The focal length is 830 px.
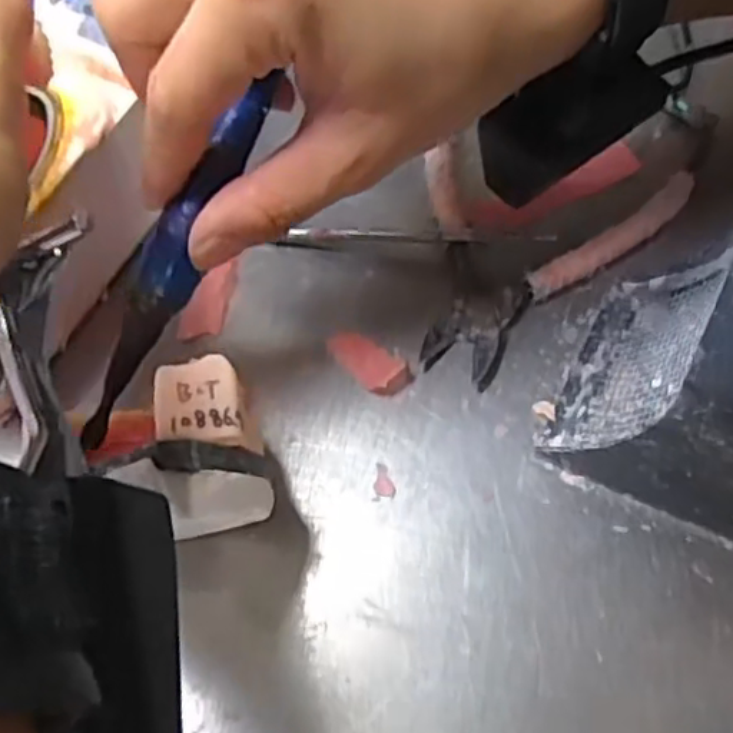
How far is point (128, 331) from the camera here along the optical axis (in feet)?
0.874

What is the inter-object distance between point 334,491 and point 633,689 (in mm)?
120

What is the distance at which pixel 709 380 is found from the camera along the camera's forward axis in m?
0.209

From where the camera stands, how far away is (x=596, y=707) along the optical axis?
0.246 meters

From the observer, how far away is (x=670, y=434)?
232 millimetres

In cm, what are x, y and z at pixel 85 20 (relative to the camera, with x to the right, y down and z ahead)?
(-10.0, -12.4, 33.1)

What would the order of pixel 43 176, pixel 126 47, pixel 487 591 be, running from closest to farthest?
pixel 126 47 → pixel 487 591 → pixel 43 176

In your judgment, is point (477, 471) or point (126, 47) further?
point (477, 471)

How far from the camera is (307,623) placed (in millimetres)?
269

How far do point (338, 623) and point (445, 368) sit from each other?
10.1cm

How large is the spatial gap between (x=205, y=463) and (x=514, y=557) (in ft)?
0.358

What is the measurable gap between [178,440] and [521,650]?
12.6 cm

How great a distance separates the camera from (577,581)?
0.874 feet

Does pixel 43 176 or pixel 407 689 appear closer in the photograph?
pixel 407 689

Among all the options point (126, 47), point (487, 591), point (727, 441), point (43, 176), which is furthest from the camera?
point (43, 176)

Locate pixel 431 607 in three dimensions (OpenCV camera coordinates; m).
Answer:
(0.021, 0.080, 0.267)

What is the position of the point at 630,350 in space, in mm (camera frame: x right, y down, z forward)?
(97, -6, 297)

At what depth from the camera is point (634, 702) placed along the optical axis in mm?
245

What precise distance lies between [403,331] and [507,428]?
58 mm

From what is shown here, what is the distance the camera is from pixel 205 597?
277mm

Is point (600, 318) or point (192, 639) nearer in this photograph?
point (192, 639)

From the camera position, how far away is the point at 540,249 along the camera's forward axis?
12.60 inches

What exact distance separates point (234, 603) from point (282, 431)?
63mm
